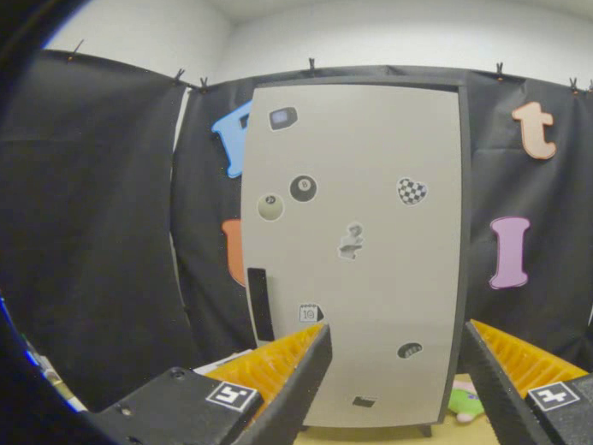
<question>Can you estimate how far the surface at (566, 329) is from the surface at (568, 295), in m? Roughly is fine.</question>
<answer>Around 0.19 metres</answer>
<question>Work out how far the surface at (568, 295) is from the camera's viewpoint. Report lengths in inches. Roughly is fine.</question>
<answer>Around 26 inches</answer>
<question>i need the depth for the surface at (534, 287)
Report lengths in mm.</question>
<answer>Around 732 millimetres</answer>
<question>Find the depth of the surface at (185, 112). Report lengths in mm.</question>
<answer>Around 1110 millimetres</answer>
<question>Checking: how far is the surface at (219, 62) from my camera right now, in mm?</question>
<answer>Around 1242 millimetres</answer>
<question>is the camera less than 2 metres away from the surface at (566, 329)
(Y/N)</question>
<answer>Y</answer>
